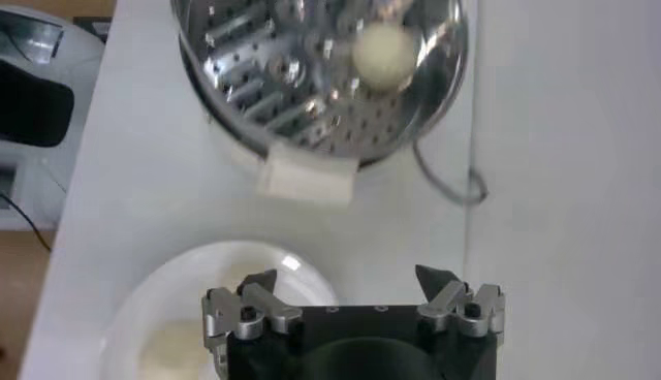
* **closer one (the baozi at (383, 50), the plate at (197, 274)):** baozi
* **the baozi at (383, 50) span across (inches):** 3
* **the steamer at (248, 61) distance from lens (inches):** 14
